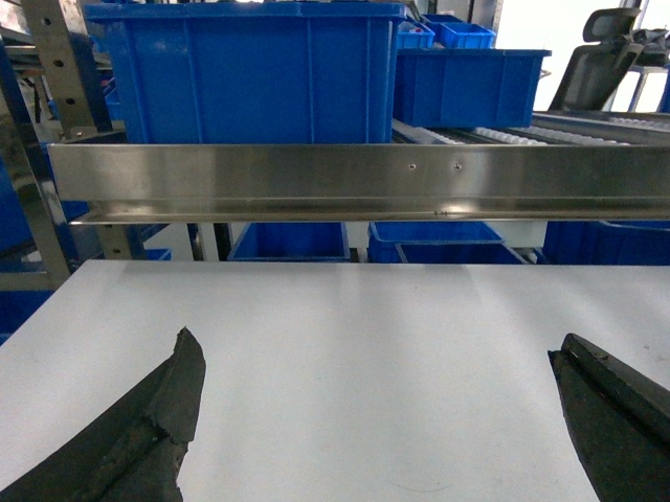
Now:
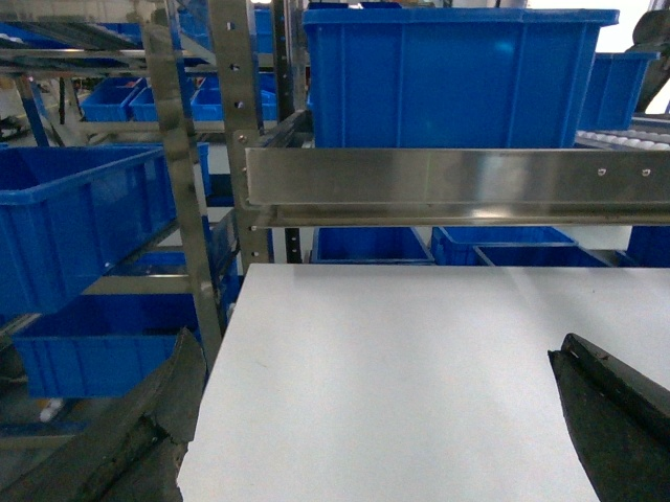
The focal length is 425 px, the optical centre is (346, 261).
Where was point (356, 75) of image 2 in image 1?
[149, 71]
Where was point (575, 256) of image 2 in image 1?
[498, 253]
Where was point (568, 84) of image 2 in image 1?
[365, 78]
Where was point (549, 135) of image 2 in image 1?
[354, 130]
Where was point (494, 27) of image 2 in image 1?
[278, 22]
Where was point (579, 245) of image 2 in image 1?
[504, 242]
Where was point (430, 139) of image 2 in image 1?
[235, 135]
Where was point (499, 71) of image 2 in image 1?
[292, 66]
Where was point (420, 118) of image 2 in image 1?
[221, 114]
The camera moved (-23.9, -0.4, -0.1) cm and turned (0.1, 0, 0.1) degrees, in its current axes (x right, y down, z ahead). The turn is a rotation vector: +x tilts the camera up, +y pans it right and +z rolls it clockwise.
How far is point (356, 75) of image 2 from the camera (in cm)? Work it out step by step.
Same point in image 1: (149, 71)
Lens distortion: small
Without the rotation = (149, 71) rotated by (-0.1, 0, -0.1) degrees = (149, 72)
Disparity in x = 149 - 356 = -207 px
Pixels from centre = 149 - 346 = -197 px
Depth = (focal length * move right - pixels from centre * move ahead) / disparity = (425 * (-23.9) - (-197) * (-0.1)) / (-207) = (-10157.5 - 19.7) / (-207) = -10177.2 / (-207) = 49.2 cm
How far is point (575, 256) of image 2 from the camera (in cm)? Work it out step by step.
Same point in image 1: (498, 253)
Lens distortion: small
Without the rotation = (498, 253) rotated by (-0.1, 0, -0.1) degrees = (498, 253)
Disparity in x = 498 - 575 = -77 px
Pixels from centre = 498 - 346 = 152 px
Depth = (focal length * move right - pixels from centre * move ahead) / disparity = (425 * (-23.9) - 152 * (-0.1)) / (-77) = (-10157.5 - (-15.2)) / (-77) = -10142.3 / (-77) = 131.7 cm
